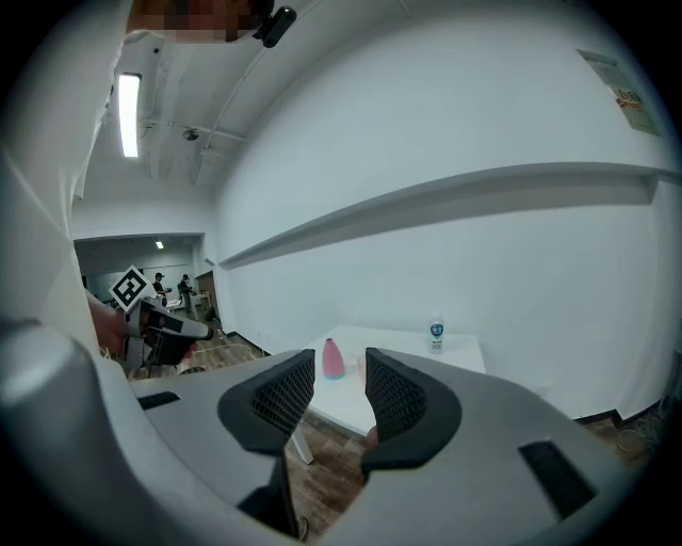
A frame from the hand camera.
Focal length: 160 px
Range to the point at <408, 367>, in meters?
0.076

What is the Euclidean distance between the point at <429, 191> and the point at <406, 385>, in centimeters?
90.0

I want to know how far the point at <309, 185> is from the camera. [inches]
40.9

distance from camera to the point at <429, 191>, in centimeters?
71.1

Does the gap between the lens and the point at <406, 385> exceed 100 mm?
nope

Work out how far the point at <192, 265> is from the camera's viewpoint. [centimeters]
439.5

